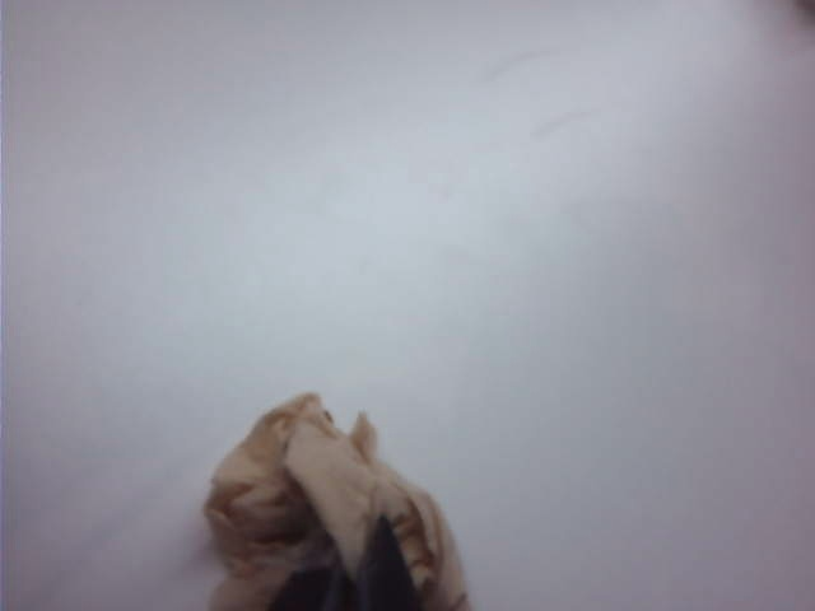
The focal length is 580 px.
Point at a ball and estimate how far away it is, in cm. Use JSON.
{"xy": [285, 490], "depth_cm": 10.7}
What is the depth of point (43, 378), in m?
0.123
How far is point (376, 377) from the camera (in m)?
0.146
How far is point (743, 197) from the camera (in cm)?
22.9
